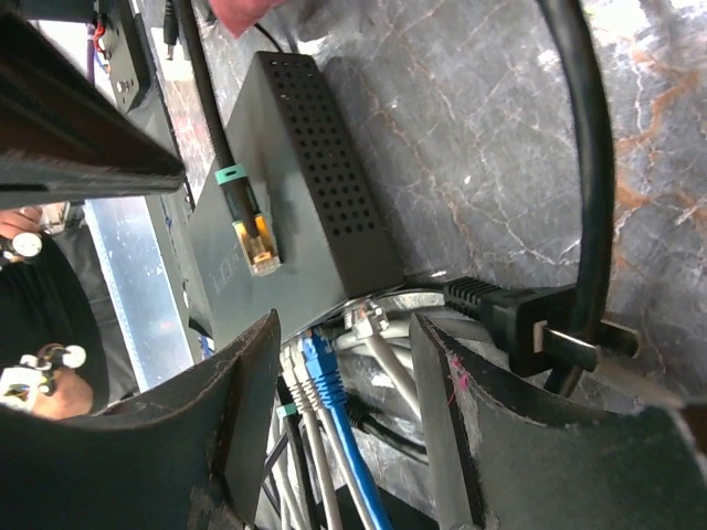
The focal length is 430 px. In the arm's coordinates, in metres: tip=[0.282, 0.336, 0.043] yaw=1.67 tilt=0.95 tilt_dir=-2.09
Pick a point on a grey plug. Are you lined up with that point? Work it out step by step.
Grey plug: pixel (370, 322)
Where the gripper would land, going straight down: (361, 319)
Gap right in the image ≈ 0.004 m
Gap up in the image ≈ 0.000 m
Image right, in the arm's axes = (cos(yaw), sin(yaw)) = (cos(1.67), sin(1.67)) = (-0.099, 0.995)
Image up, in the arm's axes = (-sin(yaw), cos(yaw)) = (-0.995, -0.099)
Move = gap right × image right + gap up × image up = 0.004 × (-0.099, 0.995) + 0.000 × (-0.995, -0.099) = (0.000, 0.004) m
Target = tip + move = (0.282, 0.336) + (0.000, 0.004) = (0.282, 0.340) m
Distance to move = √(0.000² + 0.004²) = 0.004 m
Lined up (within 0.02 m)? 0.004 < 0.02, so yes
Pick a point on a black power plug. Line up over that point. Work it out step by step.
Black power plug: pixel (530, 325)
Where the gripper would land, going straight down: (361, 319)
Gap right in the image ≈ 0.058 m
Gap up in the image ≈ 0.019 m
Image right, in the arm's axes = (cos(yaw), sin(yaw)) = (cos(1.67), sin(1.67)) = (-0.099, 0.995)
Image up, in the arm's axes = (-sin(yaw), cos(yaw)) = (-0.995, -0.099)
Move = gap right × image right + gap up × image up = 0.058 × (-0.099, 0.995) + 0.019 × (-0.995, -0.099) = (-0.025, 0.056) m
Target = tip + move = (0.282, 0.336) + (-0.025, 0.056) = (0.257, 0.392) m
Distance to move = √((-0.025)² + 0.056²) = 0.061 m
Lined up already (within 0.02 m)? 0.061 ≥ 0.02, so no
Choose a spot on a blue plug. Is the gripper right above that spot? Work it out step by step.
Blue plug: pixel (322, 366)
Where the gripper would land, going straight down: (361, 319)
Gap right in the image ≈ -0.028 m
Gap up in the image ≈ -0.034 m
Image right, in the arm's axes = (cos(yaw), sin(yaw)) = (cos(1.67), sin(1.67)) = (-0.099, 0.995)
Image up, in the arm's axes = (-sin(yaw), cos(yaw)) = (-0.995, -0.099)
Move = gap right × image right + gap up × image up = -0.028 × (-0.099, 0.995) + (-0.034) × (-0.995, -0.099) = (0.037, -0.024) m
Target = tip + move = (0.282, 0.336) + (0.037, -0.024) = (0.319, 0.312) m
Distance to move = √(0.037² + (-0.024)²) = 0.044 m
Lined up (within 0.02 m)? 0.044 ≥ 0.02, so no
